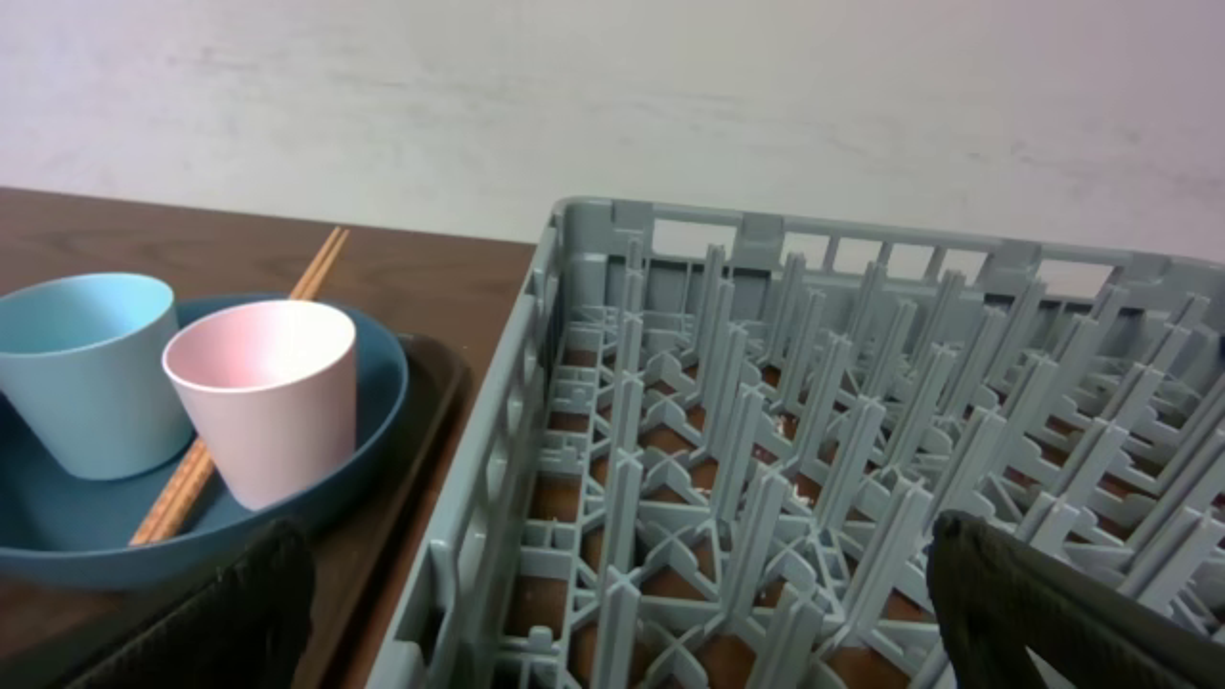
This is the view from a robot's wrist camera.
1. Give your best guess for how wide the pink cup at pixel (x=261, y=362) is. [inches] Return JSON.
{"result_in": 2.8}
